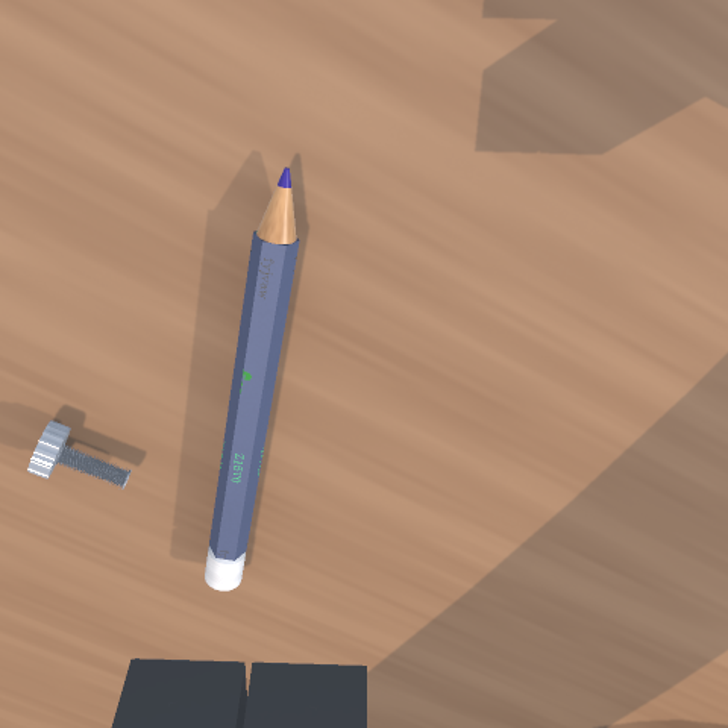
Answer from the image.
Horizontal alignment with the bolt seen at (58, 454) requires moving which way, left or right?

left

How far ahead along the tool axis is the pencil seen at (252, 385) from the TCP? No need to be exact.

around 11 cm

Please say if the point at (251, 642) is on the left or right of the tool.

left

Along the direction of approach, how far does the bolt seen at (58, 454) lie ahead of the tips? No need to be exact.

around 11 cm

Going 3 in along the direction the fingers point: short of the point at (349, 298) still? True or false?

true

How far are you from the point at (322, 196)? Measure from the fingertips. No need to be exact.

around 12 cm

